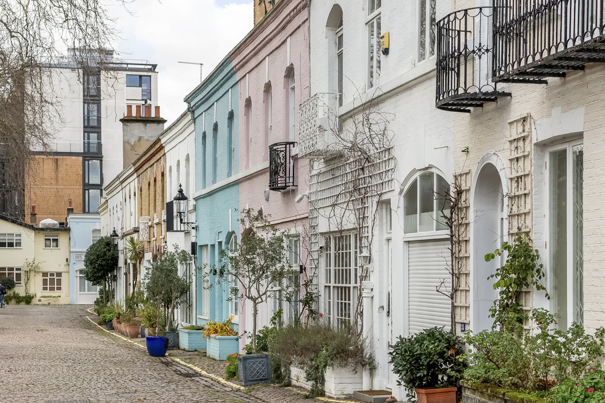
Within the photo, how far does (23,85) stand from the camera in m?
13.2

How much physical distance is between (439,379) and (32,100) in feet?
25.4

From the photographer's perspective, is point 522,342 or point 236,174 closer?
point 522,342

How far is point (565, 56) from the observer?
262 inches

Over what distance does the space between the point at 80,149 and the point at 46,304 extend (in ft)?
64.6

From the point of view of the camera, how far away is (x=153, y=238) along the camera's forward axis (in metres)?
31.1

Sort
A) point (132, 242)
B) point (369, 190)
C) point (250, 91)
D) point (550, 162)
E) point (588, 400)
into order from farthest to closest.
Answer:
point (132, 242)
point (250, 91)
point (369, 190)
point (550, 162)
point (588, 400)

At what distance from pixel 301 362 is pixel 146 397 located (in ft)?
7.86

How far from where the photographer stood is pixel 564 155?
25.4 ft

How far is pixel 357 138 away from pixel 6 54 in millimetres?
5602

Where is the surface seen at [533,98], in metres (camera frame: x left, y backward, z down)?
(-2.25, -8.00, -1.00)

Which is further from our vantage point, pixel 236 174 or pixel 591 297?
pixel 236 174

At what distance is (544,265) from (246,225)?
10.9 meters

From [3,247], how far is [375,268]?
170 feet

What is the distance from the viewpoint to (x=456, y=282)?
9422 mm

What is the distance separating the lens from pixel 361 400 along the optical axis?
11.1m

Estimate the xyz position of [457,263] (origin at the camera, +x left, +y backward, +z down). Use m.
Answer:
(-1.79, -9.45, 0.72)

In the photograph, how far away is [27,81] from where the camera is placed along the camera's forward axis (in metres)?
13.4

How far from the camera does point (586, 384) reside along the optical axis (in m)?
6.29

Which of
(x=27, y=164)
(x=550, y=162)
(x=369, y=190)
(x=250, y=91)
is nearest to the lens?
(x=550, y=162)

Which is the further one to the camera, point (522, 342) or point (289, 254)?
point (289, 254)

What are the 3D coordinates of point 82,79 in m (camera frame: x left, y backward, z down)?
(3.02, -11.23, -1.67)

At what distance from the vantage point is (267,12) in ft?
60.3
